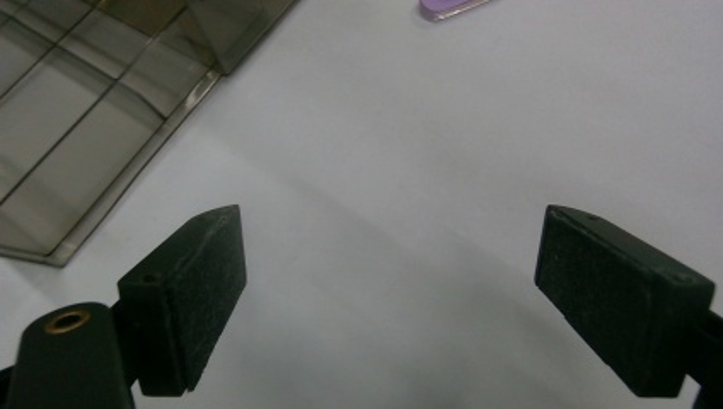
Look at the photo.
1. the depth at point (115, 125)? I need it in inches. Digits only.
5.1
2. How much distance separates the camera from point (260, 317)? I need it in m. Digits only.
0.122
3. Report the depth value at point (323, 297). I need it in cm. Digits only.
12.3
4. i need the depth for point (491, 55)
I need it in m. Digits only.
0.154
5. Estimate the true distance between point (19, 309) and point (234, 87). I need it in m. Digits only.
0.110
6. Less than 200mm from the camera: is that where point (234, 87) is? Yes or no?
yes
